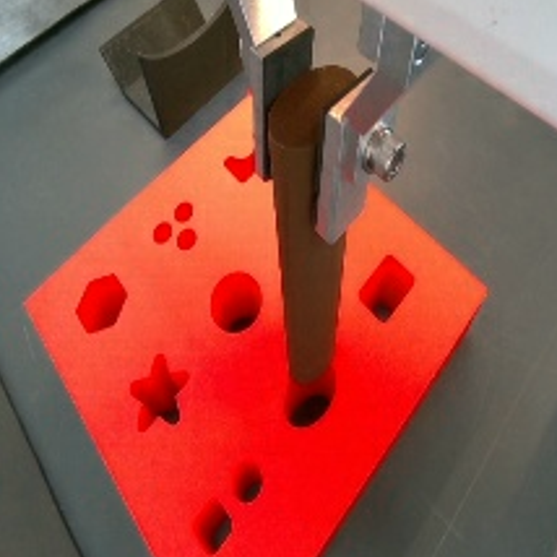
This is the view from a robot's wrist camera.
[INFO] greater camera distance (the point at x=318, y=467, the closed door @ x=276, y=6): Not in frame.
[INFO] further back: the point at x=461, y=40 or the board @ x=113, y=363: board @ x=113, y=363
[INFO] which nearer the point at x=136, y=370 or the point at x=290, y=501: point at x=290, y=501
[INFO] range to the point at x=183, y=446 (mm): 240
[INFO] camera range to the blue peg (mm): Blue peg not found.
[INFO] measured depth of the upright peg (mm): 158
